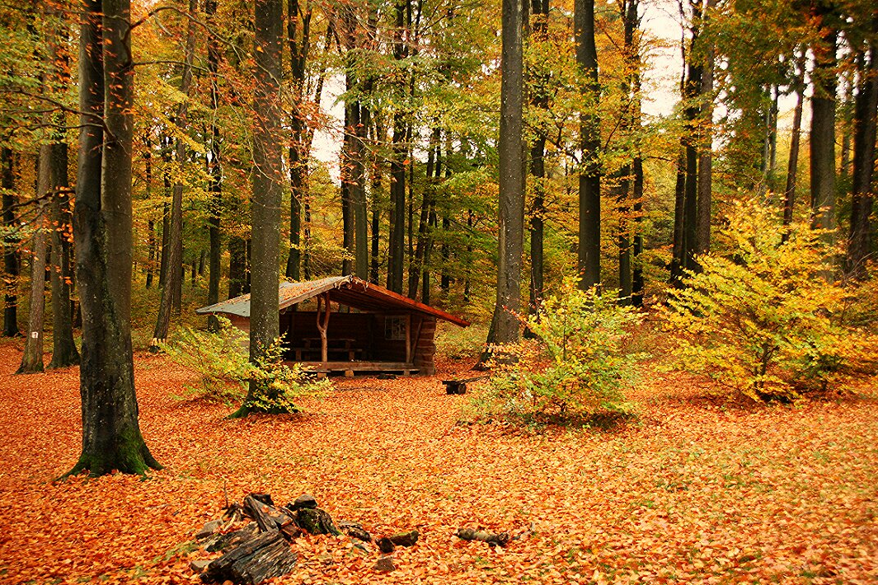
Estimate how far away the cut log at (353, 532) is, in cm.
485.9
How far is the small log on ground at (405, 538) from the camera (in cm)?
469.1
